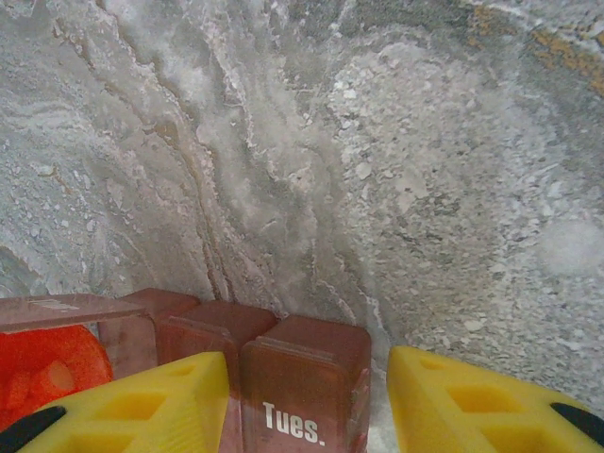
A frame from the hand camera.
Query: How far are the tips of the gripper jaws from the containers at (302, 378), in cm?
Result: Around 0.8 cm
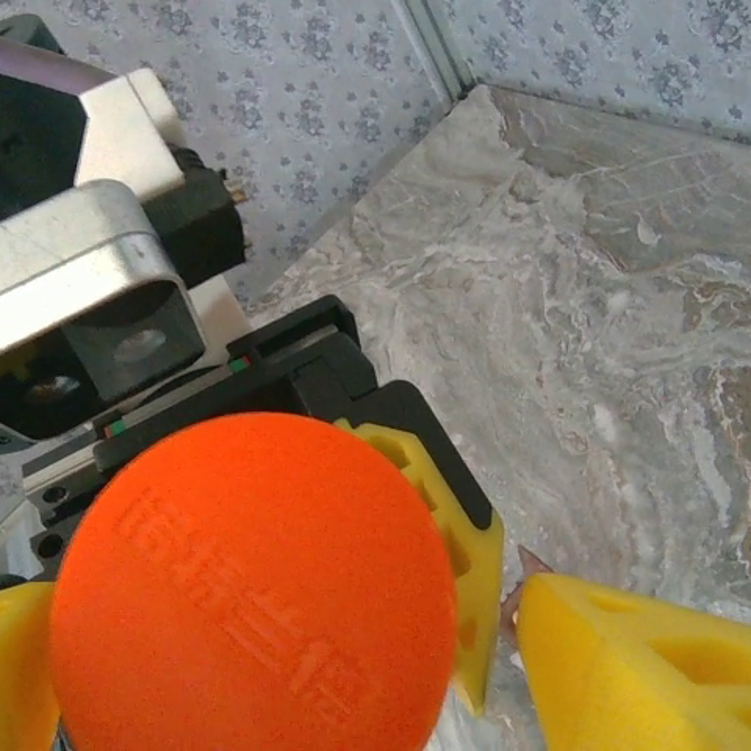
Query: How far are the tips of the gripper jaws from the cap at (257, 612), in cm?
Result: Around 2.6 cm
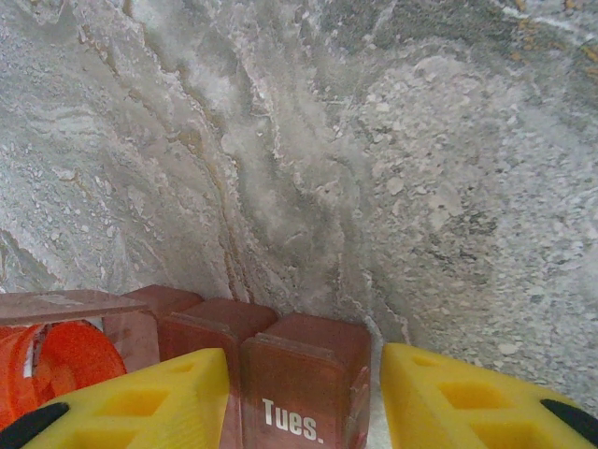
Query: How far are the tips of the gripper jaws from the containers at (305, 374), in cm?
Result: Around 1.1 cm
